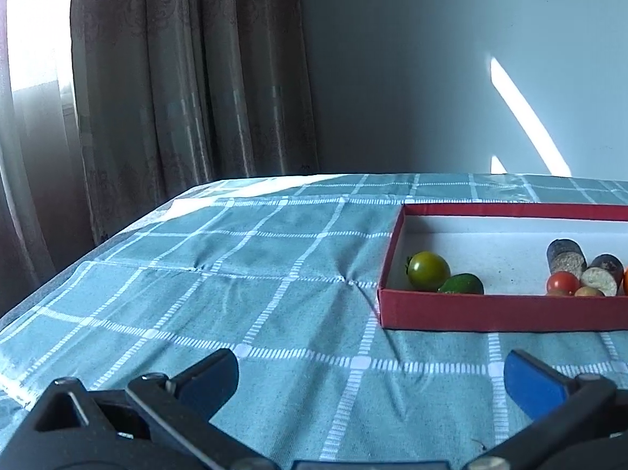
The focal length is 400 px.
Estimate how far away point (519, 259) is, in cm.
37.4
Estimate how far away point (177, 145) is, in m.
0.847
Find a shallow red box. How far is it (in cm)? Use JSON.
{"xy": [557, 315], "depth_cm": 26.1}
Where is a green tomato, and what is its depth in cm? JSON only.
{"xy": [428, 269], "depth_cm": 30.6}
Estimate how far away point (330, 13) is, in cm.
115.6
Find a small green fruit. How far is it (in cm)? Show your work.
Pixel: (462, 284)
Edge pixels: (444, 282), (483, 284)
Span in the image = sqrt((483 - 444)**2 + (284 - 282)**2) = 39 px
Real span ~ 2.9 cm
Depth = focal length * real span / span in the image = 400 * 2.9 / 39 = 29.7 cm
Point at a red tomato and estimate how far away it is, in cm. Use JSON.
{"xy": [562, 283], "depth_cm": 29.4}
